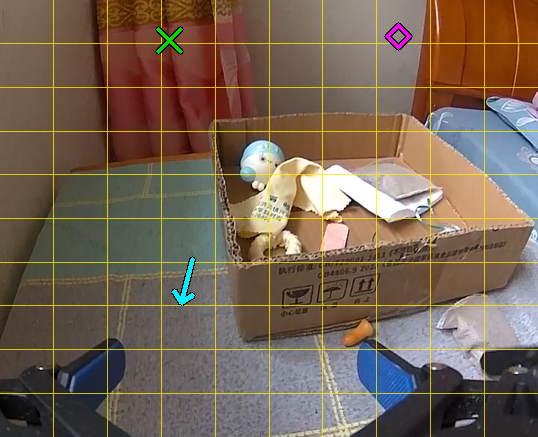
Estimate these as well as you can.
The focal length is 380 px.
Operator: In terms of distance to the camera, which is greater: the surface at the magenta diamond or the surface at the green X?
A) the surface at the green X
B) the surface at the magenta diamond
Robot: B
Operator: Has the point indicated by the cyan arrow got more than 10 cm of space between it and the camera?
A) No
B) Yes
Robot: B
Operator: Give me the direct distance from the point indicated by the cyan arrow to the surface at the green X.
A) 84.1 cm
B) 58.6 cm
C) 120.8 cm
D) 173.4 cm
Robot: B
